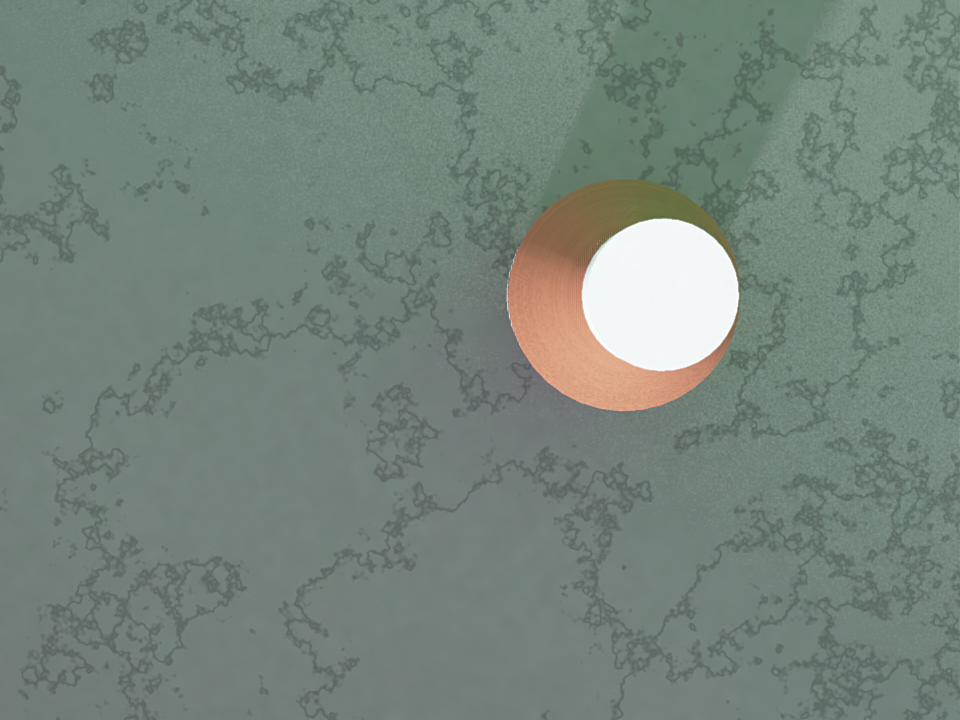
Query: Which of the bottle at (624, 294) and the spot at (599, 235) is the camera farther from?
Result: spot at (599, 235)
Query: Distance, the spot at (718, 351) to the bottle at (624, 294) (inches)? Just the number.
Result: 3.6
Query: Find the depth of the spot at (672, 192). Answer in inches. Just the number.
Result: 15.5
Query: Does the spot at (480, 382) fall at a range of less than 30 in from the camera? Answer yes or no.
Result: Yes.
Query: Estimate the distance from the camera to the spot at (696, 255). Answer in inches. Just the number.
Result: 12.0
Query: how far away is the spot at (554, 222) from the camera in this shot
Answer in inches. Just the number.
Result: 15.2
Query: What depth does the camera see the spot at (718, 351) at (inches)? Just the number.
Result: 15.4
